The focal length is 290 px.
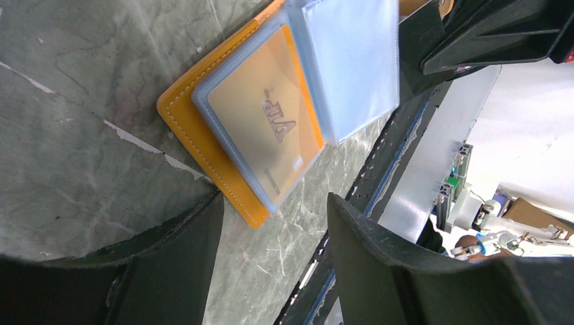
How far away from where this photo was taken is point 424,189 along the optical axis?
0.575 metres

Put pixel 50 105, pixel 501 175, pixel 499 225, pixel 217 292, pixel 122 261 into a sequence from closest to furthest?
pixel 122 261 → pixel 50 105 → pixel 217 292 → pixel 499 225 → pixel 501 175

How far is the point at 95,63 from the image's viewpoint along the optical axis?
0.091m

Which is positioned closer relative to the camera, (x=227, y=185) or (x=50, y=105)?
(x=50, y=105)

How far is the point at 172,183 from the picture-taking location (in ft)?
0.424

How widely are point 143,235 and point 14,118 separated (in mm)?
49

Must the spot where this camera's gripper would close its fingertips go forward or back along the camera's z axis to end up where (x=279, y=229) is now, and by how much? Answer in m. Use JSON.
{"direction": "forward", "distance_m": 0.064}

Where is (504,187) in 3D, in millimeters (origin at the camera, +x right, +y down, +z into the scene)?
(1562, 169, 2067)

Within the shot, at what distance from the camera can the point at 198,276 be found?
10.7cm

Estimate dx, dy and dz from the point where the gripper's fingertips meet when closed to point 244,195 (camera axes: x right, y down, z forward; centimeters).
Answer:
(-1.7, 0.0, 1.1)

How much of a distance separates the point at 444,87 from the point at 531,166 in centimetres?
166.4

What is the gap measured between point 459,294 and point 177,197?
11.9cm

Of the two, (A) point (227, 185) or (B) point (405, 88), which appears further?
(B) point (405, 88)

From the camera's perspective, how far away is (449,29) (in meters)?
0.201

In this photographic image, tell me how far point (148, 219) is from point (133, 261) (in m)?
0.068

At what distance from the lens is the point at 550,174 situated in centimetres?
157.3

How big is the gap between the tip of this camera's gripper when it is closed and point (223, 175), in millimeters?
28

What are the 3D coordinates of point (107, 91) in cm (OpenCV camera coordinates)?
(-6.0, -2.4, 9.7)

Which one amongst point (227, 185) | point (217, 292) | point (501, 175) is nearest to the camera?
point (227, 185)

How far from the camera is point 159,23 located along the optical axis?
3.99 inches

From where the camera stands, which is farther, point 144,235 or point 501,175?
point 501,175

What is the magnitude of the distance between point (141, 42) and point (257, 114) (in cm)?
5.6

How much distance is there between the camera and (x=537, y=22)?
7.38 inches

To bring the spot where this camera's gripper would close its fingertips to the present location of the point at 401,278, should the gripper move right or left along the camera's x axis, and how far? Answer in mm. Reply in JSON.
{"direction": "right", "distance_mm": 28}

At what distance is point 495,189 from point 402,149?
7.508 ft

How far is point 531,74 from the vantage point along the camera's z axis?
1020 mm

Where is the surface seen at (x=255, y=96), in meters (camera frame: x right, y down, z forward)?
(-0.014, -0.031, 0.134)
